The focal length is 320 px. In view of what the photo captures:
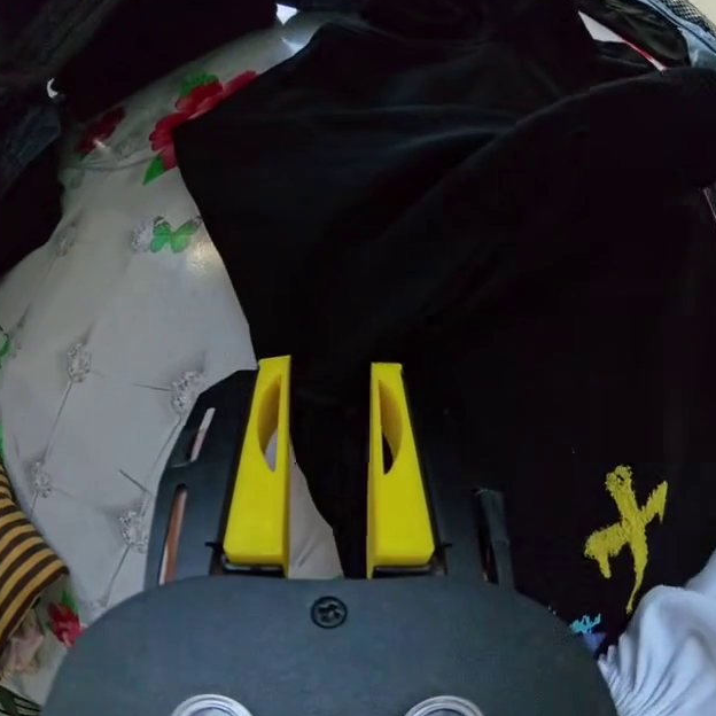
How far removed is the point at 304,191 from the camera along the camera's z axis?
0.194 metres

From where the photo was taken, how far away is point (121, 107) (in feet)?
0.806

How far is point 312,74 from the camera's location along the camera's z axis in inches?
8.36

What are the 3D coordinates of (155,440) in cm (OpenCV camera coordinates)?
(-13.3, 5.4, 18.3)

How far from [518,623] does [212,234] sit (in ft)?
0.814

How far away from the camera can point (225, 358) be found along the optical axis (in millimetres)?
190

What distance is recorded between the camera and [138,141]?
23.0cm

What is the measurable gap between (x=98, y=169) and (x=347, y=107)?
25.8cm

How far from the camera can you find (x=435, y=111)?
0.644 ft

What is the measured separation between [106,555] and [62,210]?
0.329 m

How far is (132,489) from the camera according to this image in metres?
0.177

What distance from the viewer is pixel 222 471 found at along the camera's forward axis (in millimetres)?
75

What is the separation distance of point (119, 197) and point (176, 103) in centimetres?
12.3

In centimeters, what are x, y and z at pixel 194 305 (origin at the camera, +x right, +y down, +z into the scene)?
(-10.9, -3.5, 19.7)

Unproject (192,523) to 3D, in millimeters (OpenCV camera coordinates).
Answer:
(-37, 38, 62)

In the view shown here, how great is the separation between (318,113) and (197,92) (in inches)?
6.19

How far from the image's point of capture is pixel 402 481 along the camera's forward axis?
78 millimetres

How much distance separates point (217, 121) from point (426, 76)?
177mm
